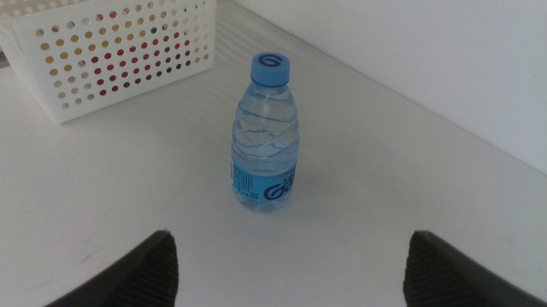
**How far ahead of the fingertips is the bottle, measured along the gripper's pointing direction? Roughly is fine.**
Projected onto the approach axis, the distance from the fingertips to the bottle comes to 21 cm.

**Test item: indicate whether the bottle is located left or right of the gripper.**
Relative to my fingers, the bottle is on my left.

